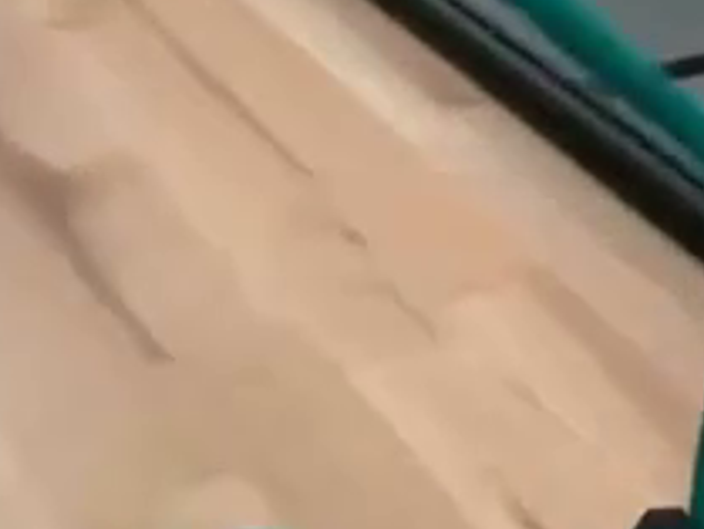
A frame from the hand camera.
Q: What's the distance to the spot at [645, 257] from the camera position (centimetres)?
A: Looking through the camera, the spot at [645, 257] is about 37.9 centimetres away.
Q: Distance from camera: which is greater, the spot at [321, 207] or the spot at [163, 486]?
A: From the camera's viewpoint, the farther of the spot at [321, 207] and the spot at [163, 486] is the spot at [321, 207].
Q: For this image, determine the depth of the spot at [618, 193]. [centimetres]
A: The distance between the lens and the spot at [618, 193] is 41.1 centimetres.
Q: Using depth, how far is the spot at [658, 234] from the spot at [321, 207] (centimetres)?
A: The direct distance between the spot at [658, 234] and the spot at [321, 207] works out to 12.1 centimetres.
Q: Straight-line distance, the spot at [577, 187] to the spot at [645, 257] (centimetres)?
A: The spot at [577, 187] and the spot at [645, 257] sit about 4.7 centimetres from each other.
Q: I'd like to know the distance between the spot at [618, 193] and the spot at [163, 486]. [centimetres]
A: Between the spot at [618, 193] and the spot at [163, 486], the distance is 20.8 centimetres.
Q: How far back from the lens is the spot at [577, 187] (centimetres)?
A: Along the camera's viewing axis, the spot at [577, 187] is 41.4 centimetres out.
